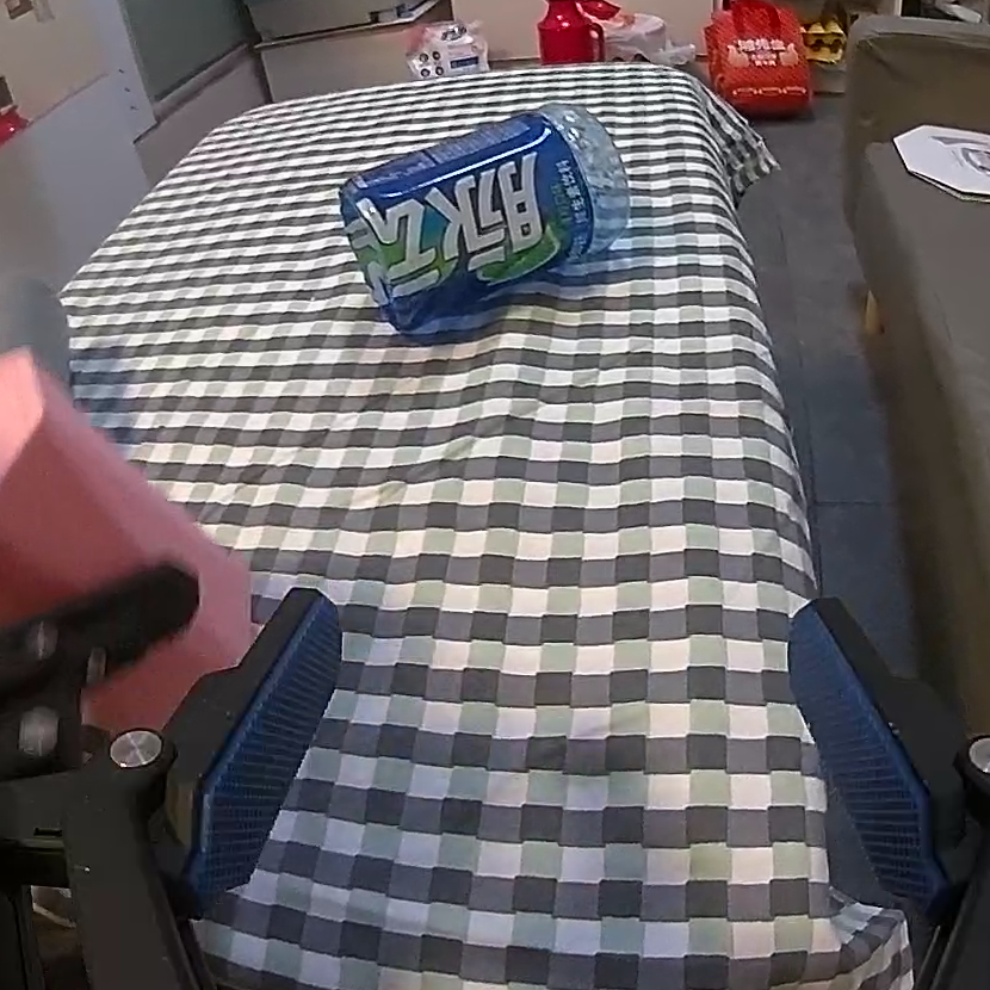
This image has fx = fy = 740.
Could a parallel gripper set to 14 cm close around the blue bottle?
yes
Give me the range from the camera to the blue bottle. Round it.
~27 cm
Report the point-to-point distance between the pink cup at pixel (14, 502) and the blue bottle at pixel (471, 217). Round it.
~20 cm
